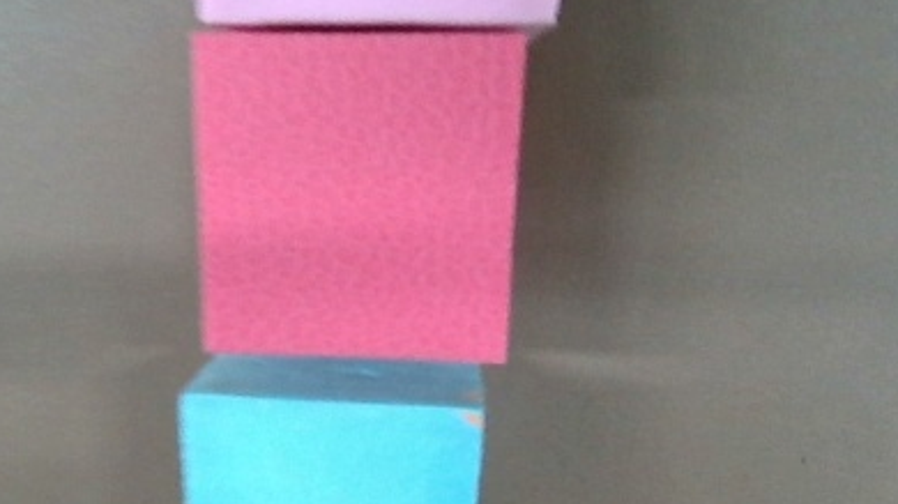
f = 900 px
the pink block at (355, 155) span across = 0.06 m
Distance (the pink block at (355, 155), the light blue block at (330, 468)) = 0.06 m
